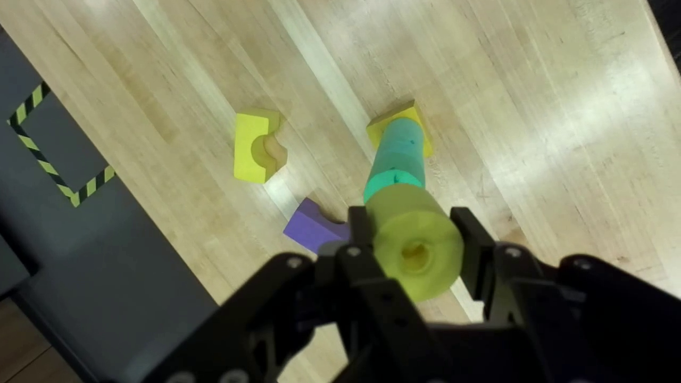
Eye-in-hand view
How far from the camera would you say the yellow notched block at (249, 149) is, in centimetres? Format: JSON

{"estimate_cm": 42.5}

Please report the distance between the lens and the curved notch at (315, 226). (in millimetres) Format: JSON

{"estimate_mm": 442}

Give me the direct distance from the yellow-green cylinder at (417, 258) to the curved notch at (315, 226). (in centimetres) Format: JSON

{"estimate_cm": 29.6}

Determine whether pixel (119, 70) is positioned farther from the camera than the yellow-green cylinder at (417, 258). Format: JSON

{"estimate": true}

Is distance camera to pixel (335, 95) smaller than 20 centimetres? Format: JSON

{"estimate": false}

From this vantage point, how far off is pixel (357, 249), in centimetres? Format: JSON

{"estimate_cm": 12.6}

